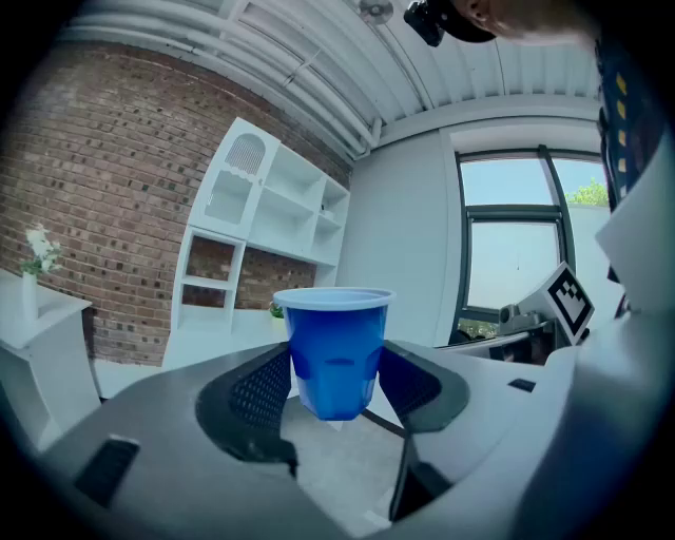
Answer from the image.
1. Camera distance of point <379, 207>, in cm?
Its depth is about 144.2 cm.
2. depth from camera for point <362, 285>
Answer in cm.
I'd say 139.8 cm.
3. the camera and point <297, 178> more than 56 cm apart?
Yes.
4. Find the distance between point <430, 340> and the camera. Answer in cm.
Estimated at 96.9 cm.
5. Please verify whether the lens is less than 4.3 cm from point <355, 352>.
No.
